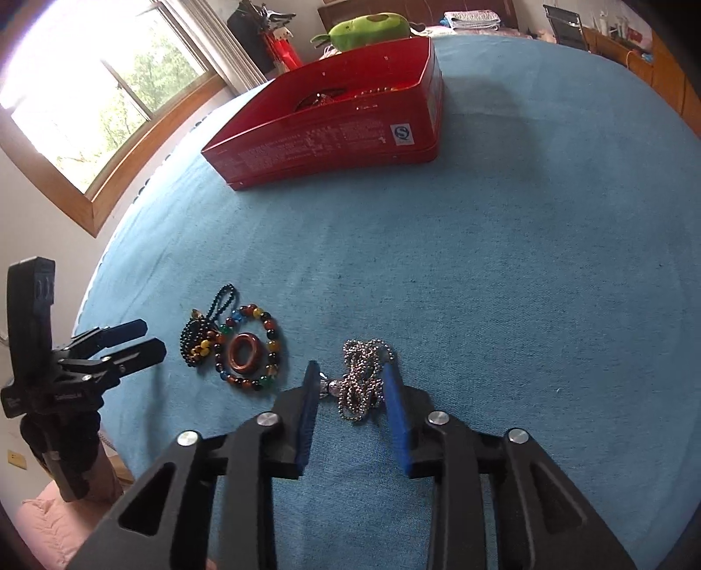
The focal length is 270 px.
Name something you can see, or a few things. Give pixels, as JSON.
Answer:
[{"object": "heaped silver ball chain", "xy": [363, 381]}]

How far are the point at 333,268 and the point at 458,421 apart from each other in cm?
13.0

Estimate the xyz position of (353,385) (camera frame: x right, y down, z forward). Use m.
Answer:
(0.002, 0.046, 0.138)

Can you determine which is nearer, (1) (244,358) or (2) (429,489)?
(2) (429,489)

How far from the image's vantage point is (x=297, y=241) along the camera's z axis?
0.204m

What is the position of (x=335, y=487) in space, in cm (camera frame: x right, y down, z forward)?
(-0.8, 10.3, 12.0)

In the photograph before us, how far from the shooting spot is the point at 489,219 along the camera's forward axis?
0.153 metres

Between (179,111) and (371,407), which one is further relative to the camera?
(179,111)

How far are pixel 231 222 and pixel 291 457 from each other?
10.00 inches

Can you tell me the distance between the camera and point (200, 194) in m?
0.332

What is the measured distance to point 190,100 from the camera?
1229 mm

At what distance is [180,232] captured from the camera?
30.3 cm

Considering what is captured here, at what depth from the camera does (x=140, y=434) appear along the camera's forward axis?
0.186 m

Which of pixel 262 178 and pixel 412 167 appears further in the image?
pixel 262 178

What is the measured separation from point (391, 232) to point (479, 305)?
7.7 cm

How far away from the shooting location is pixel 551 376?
0.105m

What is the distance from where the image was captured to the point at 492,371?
0.391 ft

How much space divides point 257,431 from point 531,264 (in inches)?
6.26
